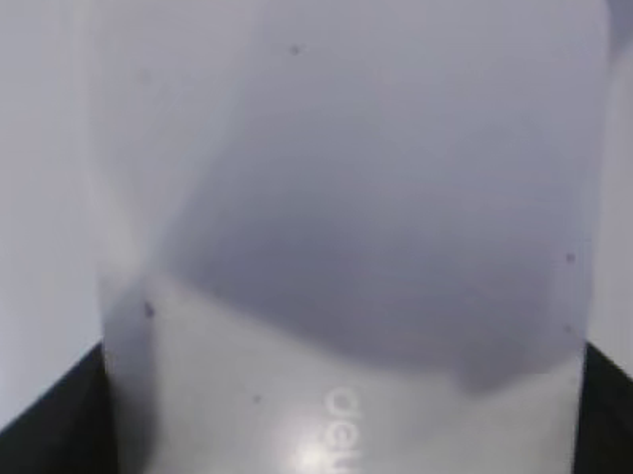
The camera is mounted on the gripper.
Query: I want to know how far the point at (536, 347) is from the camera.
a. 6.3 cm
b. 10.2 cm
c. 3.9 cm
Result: b
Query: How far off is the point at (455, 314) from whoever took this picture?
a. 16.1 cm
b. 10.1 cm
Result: b
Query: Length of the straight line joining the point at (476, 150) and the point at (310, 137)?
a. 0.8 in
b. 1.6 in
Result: a
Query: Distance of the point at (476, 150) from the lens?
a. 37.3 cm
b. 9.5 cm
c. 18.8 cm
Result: b
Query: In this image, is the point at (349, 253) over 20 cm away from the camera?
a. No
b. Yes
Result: a
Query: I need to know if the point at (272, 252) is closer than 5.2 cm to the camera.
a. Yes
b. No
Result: b
